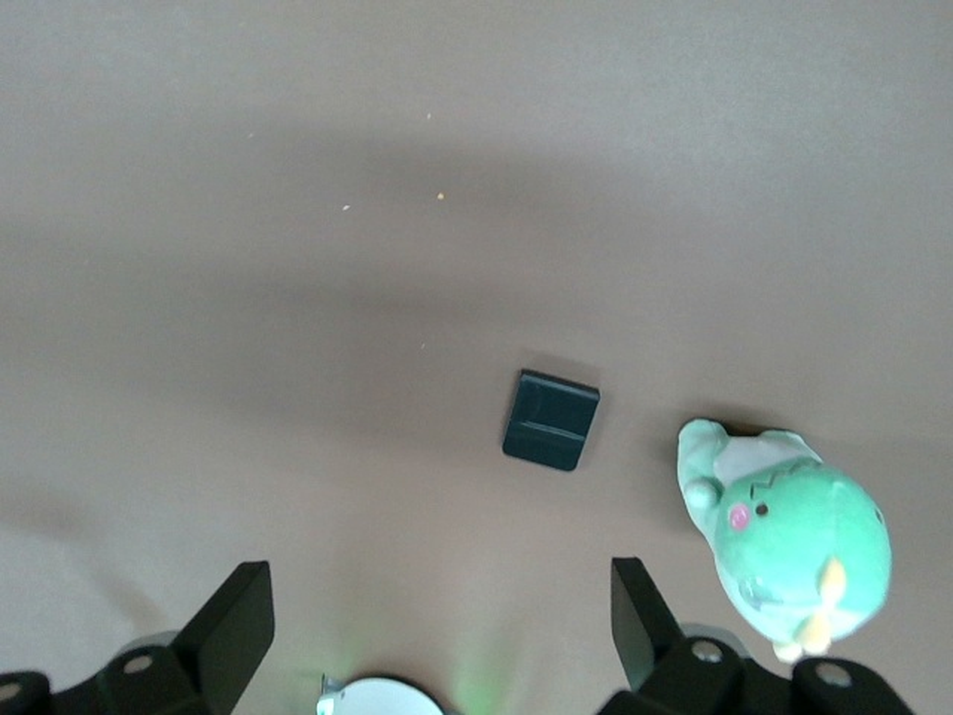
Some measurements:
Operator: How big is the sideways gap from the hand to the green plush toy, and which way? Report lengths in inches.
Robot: right: 8.0 inches
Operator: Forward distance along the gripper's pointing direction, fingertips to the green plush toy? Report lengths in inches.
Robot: approximately 6.9 inches
